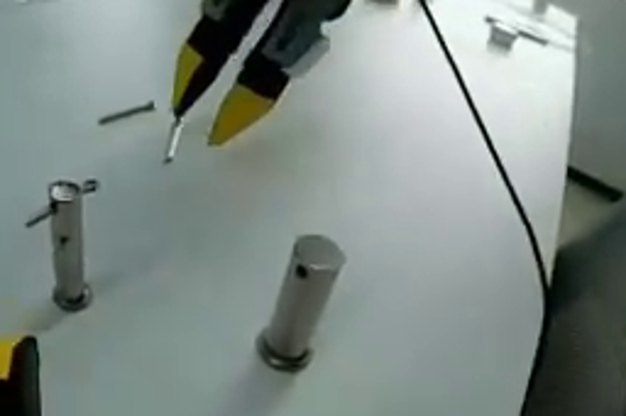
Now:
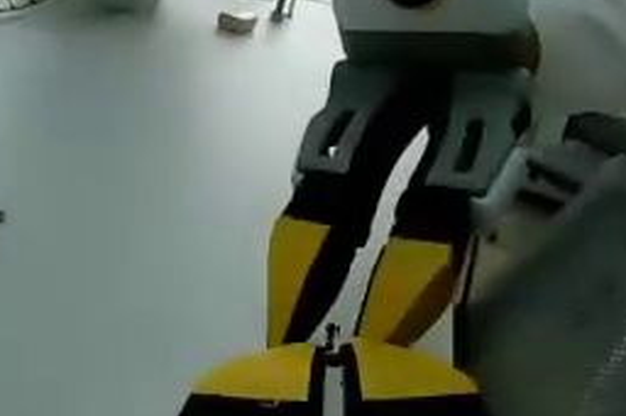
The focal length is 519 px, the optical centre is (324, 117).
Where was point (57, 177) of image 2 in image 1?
hidden
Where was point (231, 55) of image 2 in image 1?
[377, 17]
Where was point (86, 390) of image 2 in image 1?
[210, 243]
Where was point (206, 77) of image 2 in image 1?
[351, 30]
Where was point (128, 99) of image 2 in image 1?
hidden
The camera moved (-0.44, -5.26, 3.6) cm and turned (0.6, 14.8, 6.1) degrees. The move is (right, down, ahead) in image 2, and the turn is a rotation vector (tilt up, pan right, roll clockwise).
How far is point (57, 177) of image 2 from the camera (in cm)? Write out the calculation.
Same point in image 1: hidden, so can't triangulate
Depth ≈ 35.6 cm
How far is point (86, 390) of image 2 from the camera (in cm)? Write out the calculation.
Same point in image 1: (210, 243)
Lens distortion: too large to triangulate
Depth ≈ 20.7 cm
